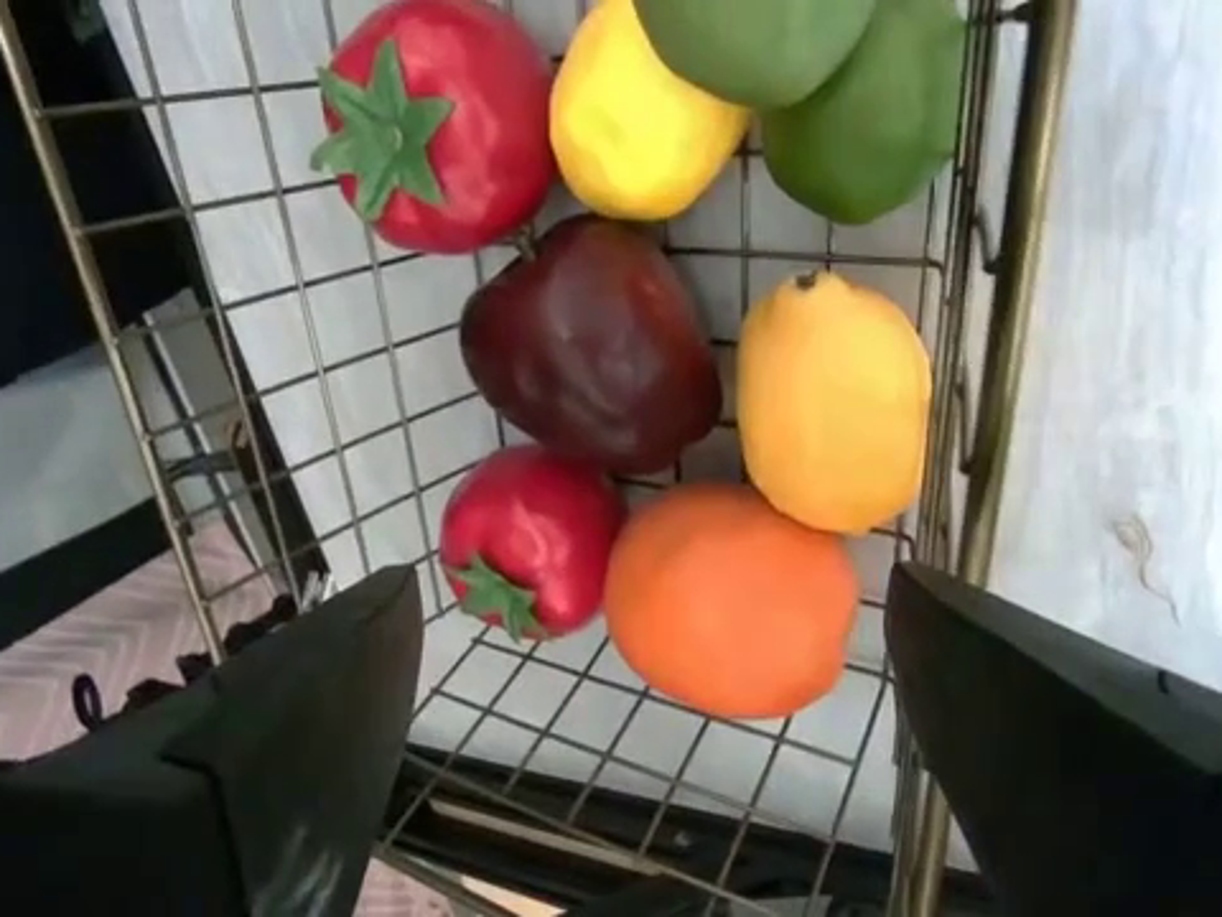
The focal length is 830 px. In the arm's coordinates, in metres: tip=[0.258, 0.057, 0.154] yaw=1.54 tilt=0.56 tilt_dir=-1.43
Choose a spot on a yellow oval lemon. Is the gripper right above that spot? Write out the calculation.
Yellow oval lemon: pixel (831, 347)
Spot straight below the gripper: (878, 365)
Offset right in the picture ≈ -0.012 m
Offset up in the picture ≈ 0.003 m
Picture right, in the arm's axes = (cos(yaw), sin(yaw)) = (cos(1.54), sin(1.54)) = (0.031, 1.000)
Picture up, in the arm's axes = (-sin(yaw), cos(yaw)) = (-1.000, 0.031)
Move = offset right × picture right + offset up × picture up = -0.012 × (0.031, 1.000) + 0.003 × (-1.000, 0.031) = (-0.003, -0.012) m
Target = tip + move = (0.258, 0.057) + (-0.003, -0.012) = (0.255, 0.045) m
Distance to move = √((-0.003)² + (-0.012)²) = 0.012 m
Lined up (within 0.02 m)? 0.012 < 0.02, so yes
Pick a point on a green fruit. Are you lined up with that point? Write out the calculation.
Green fruit: pixel (757, 49)
Spot straight below the gripper: (878, 365)
Offset right in the picture ≈ -0.026 m
Offset up in the picture ≈ 0.067 m
Picture right, in the arm's axes = (cos(yaw), sin(yaw)) = (cos(1.54), sin(1.54)) = (0.031, 1.000)
Picture up, in the arm's axes = (-sin(yaw), cos(yaw)) = (-1.000, 0.031)
Move = offset right × picture right + offset up × picture up = -0.026 × (0.031, 1.000) + 0.067 × (-1.000, 0.031) = (-0.068, -0.024) m
Target = tip + move = (0.258, 0.057) + (-0.068, -0.024) = (0.190, 0.033) m
Distance to move = √((-0.068)² + (-0.024)²) = 0.072 m
Lined up (within 0.02 m)? 0.072 ≥ 0.02, so no
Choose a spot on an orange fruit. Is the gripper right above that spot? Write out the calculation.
Orange fruit: pixel (734, 589)
Spot straight below the gripper: (878, 365)
Offset right in the picture ≈ -0.026 m
Offset up in the picture ≈ -0.066 m
Picture right, in the arm's axes = (cos(yaw), sin(yaw)) = (cos(1.54), sin(1.54)) = (0.031, 1.000)
Picture up, in the arm's axes = (-sin(yaw), cos(yaw)) = (-1.000, 0.031)
Move = offset right × picture right + offset up × picture up = -0.026 × (0.031, 1.000) + (-0.066) × (-1.000, 0.031) = (0.065, -0.028) m
Target = tip + move = (0.258, 0.057) + (0.065, -0.028) = (0.323, 0.029) m
Distance to move = √(0.065² + (-0.028)²) = 0.071 m
Lined up (within 0.02 m)? 0.071 ≥ 0.02, so no
